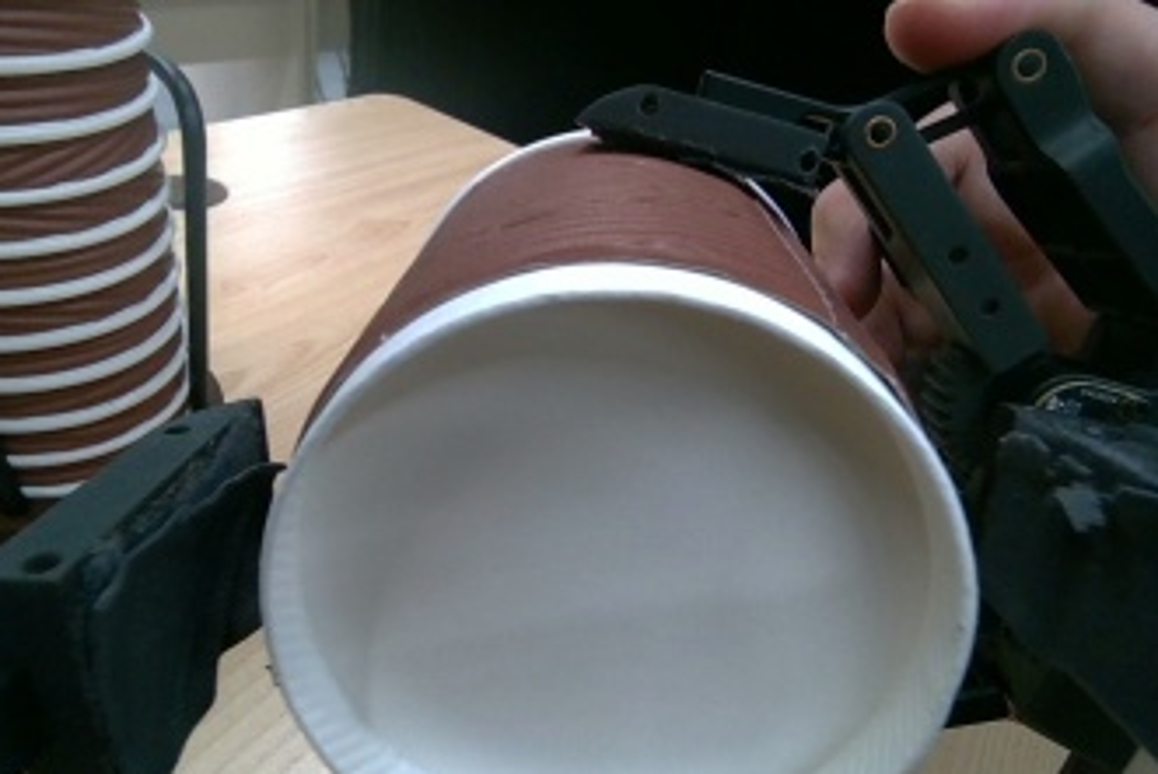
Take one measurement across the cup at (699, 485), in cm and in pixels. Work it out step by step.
Physical span ≈ 6.0 cm
Endpoints: (285, 485), (949, 485)
Span in pixels = 949 − 285 = 664 px
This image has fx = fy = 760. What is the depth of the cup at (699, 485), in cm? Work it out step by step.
Distance from the camera = focal length × physical span ÷ span in pixels = 760 × 6.0 ÷ 664 = 6.9 cm
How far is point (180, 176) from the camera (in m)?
0.45
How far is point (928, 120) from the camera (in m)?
0.13
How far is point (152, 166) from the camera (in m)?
0.22
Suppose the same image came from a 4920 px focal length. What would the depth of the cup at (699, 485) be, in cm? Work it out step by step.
Distance from the camera = focal length × physical span ÷ span in pixels = 4920 × 6.0 ÷ 664 = 44.5 cm
